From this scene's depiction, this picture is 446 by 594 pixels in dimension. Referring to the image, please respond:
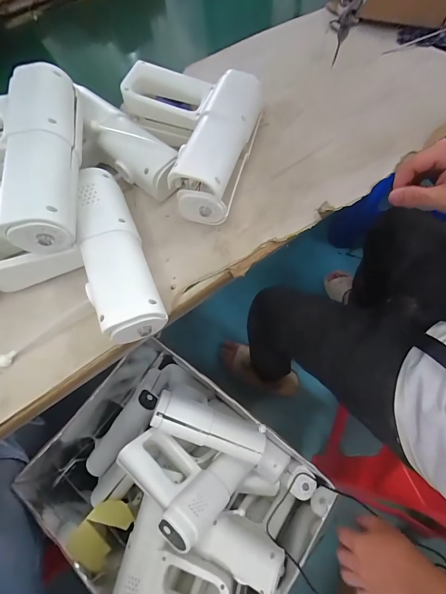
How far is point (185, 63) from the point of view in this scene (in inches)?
45.52

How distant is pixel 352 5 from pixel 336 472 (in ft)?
3.042

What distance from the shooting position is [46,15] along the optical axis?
2.185 ft

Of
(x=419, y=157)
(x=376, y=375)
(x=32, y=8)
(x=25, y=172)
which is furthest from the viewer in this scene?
(x=32, y=8)

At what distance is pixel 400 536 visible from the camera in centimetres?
42.7

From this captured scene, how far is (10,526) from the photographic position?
499 millimetres

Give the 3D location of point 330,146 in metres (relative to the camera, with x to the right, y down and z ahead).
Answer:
(0.156, -0.220, 0.444)

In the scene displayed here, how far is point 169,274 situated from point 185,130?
0.196 meters

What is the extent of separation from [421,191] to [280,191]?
0.528ft

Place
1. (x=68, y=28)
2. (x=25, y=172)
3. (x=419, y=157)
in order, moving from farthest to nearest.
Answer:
1. (x=68, y=28)
2. (x=419, y=157)
3. (x=25, y=172)

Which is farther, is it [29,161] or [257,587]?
[257,587]

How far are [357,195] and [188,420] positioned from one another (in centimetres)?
44.9

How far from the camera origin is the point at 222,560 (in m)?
0.500

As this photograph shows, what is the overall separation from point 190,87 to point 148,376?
2.144ft

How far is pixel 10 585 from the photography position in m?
0.437

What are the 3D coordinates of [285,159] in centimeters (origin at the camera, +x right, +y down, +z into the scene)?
(9.0, -19.8, 44.1)

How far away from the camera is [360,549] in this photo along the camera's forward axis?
1.426ft

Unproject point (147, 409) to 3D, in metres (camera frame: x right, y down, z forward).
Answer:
(-0.162, 0.241, 0.654)

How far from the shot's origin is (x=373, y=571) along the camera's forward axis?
0.418 meters

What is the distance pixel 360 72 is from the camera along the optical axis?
19.91 inches

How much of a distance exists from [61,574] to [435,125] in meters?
0.995

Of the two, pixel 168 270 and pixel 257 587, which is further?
pixel 257 587

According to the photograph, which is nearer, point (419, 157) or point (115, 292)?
point (115, 292)
